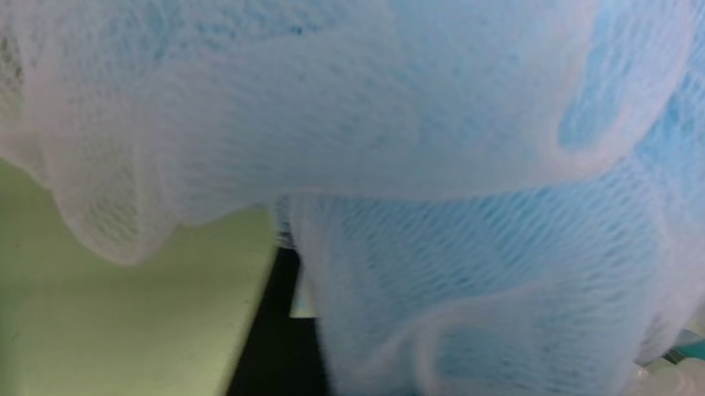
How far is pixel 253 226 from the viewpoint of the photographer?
0.521 ft

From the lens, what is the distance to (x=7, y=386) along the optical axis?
0.156m

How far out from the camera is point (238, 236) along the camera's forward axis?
0.159m

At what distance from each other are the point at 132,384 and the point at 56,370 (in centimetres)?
2.5

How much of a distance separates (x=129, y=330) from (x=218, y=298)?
0.031 m

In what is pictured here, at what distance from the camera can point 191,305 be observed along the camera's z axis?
160 mm

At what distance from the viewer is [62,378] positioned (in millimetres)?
158

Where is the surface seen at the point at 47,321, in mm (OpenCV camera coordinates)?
(-101, 41, 155)

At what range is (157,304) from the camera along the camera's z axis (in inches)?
6.24

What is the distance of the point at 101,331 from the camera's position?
0.158m

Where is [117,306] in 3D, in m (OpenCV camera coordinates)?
(-0.078, 0.036, 0.157)

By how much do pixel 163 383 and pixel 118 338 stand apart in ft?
0.071

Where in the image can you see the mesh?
[341,103]

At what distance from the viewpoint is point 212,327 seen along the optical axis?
0.161 metres
